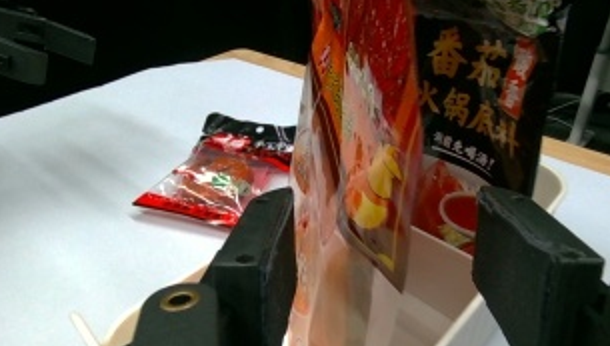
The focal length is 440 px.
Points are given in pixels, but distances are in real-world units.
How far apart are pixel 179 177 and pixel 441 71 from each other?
0.828 feet

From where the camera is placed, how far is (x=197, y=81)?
63.2cm

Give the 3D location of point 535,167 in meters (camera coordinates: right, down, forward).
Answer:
(0.103, -0.003, 0.184)

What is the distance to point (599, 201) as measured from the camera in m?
0.350

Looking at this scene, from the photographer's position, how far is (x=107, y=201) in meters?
0.406

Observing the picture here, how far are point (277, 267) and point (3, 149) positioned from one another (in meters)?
0.529

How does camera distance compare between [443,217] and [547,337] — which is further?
[443,217]

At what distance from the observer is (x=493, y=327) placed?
0.234 meters

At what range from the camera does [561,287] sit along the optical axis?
65mm

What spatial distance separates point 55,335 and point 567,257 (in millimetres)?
311

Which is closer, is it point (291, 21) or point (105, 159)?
point (105, 159)

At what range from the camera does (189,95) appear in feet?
1.946

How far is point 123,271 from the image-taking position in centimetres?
33.0

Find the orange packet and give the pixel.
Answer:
[357,101]

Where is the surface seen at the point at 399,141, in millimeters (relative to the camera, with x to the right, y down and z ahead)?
(20, -7, 92)

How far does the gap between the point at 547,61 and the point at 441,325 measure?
16.9cm

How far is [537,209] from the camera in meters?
0.084
